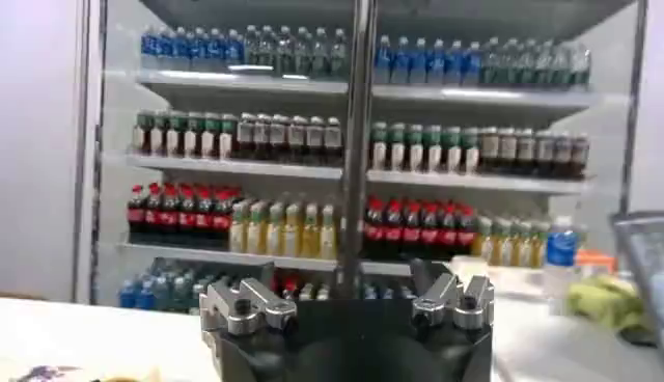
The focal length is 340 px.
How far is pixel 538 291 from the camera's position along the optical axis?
3.023ft

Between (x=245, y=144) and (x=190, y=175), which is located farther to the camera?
(x=190, y=175)

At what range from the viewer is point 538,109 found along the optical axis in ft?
4.634

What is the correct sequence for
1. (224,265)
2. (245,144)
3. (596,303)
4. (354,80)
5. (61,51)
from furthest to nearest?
1. (61,51)
2. (224,265)
3. (245,144)
4. (354,80)
5. (596,303)

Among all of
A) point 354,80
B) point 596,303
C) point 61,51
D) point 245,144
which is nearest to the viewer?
point 596,303

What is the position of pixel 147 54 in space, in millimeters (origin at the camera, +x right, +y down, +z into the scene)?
(-788, -598, 1427)

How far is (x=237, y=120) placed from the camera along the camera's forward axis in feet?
4.627

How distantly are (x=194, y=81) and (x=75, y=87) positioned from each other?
3.813 ft

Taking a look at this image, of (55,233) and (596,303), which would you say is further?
(55,233)

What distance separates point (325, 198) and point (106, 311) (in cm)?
117.5

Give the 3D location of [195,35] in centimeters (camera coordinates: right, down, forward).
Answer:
(-57.9, -66.6, 140.7)

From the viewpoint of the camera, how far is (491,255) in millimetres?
1340

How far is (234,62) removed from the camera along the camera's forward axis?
4.630 ft

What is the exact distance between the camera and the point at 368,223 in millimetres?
1352

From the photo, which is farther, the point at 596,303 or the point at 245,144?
the point at 245,144

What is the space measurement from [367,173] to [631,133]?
956 mm

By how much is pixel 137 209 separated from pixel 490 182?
1.410m

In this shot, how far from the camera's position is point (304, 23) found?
1490 mm

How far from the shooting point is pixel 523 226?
1.336m

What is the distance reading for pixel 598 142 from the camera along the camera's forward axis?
138.3 cm

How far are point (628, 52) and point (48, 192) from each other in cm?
296.1

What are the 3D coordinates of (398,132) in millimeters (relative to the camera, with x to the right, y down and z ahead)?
(251, -259, 1372)

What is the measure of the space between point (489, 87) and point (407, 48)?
373 mm
